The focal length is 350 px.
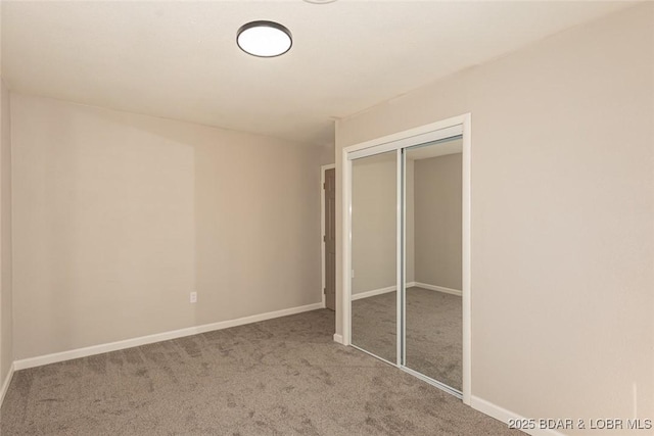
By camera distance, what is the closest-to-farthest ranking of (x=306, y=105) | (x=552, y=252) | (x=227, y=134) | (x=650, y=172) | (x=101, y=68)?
1. (x=650, y=172)
2. (x=552, y=252)
3. (x=101, y=68)
4. (x=306, y=105)
5. (x=227, y=134)

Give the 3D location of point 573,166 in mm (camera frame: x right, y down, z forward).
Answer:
(1407, -291, 1984)

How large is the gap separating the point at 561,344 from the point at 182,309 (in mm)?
3603

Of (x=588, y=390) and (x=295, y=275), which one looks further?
(x=295, y=275)

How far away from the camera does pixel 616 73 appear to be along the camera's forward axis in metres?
1.83

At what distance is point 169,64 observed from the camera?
8.02 feet

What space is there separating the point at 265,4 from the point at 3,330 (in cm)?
309

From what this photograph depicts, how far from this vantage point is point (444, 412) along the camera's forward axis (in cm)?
242

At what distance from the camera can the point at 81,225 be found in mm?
3371

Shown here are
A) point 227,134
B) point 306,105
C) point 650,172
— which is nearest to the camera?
point 650,172

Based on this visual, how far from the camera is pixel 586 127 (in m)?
1.94

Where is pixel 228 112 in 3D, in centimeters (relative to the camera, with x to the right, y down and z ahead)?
(-102, -109, 359)

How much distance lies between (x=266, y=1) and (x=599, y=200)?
204 centimetres

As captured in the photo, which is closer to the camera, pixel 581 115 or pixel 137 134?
pixel 581 115

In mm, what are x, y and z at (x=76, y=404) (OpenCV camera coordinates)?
(-1823, 1359, 2529)

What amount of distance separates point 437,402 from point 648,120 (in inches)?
84.5

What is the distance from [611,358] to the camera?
1847 mm

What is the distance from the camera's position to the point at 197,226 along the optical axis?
4.07 m

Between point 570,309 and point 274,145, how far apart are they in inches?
148

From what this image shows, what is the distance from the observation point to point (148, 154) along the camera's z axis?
3.73 m

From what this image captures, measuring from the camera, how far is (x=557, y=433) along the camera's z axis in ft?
6.70

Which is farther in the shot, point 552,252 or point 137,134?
point 137,134

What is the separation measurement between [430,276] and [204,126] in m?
3.04
